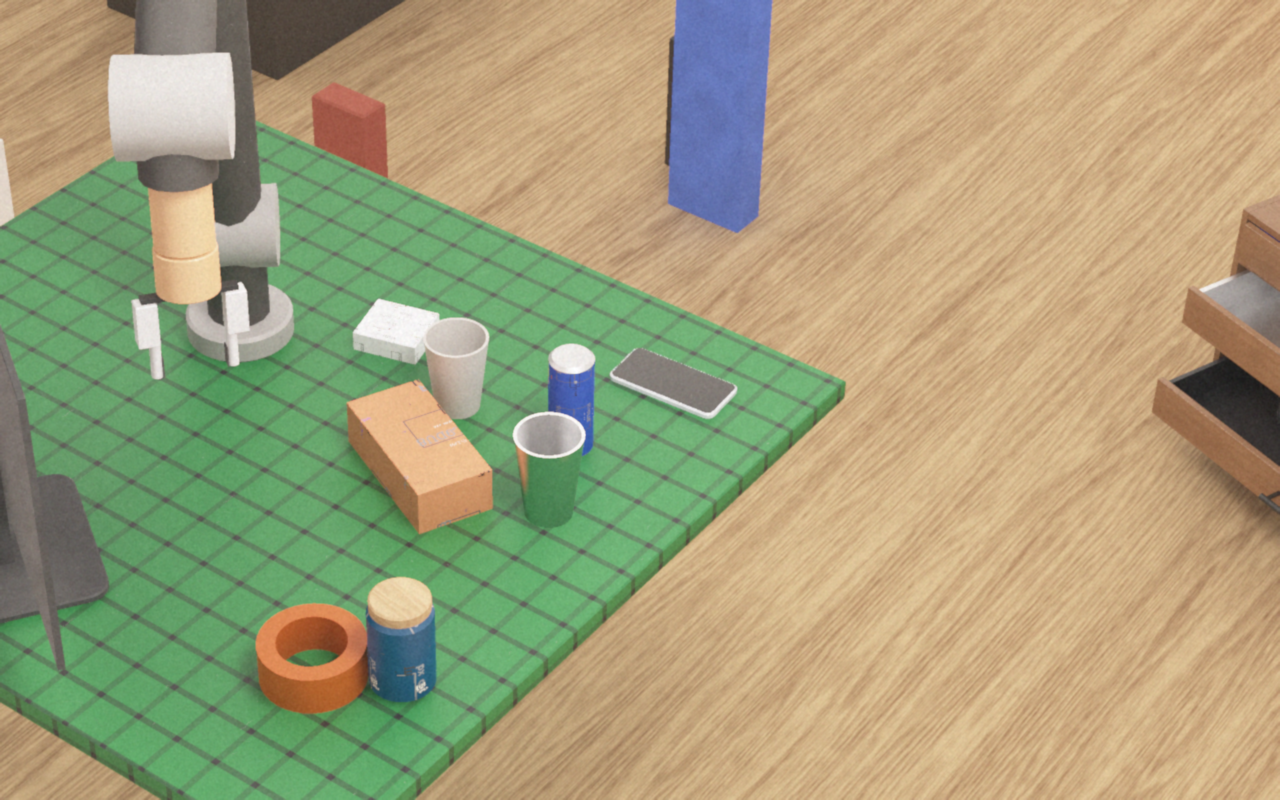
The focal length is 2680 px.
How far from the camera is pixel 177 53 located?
2.487 m

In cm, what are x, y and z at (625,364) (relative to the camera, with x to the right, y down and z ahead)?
(-1.8, -4.3, 325.2)

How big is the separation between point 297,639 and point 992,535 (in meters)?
1.768

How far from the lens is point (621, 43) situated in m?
5.517

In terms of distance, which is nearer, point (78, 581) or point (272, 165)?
point (78, 581)

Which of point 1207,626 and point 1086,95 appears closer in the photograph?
point 1207,626

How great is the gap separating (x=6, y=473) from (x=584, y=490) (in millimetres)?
659

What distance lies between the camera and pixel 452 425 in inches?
120.91

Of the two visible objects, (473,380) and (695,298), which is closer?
(473,380)

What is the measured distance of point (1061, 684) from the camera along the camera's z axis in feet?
13.392

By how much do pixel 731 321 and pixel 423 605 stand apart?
210.2 centimetres

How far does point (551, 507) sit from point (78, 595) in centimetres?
52.7

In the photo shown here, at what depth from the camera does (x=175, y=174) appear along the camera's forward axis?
249.5 cm

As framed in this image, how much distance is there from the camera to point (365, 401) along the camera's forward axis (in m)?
3.101

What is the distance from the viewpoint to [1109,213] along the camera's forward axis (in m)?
5.079

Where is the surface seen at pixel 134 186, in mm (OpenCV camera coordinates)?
(-667, -282, 3537)

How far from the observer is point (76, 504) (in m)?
3.021

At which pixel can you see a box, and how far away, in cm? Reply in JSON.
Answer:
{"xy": [394, 331], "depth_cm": 326.1}
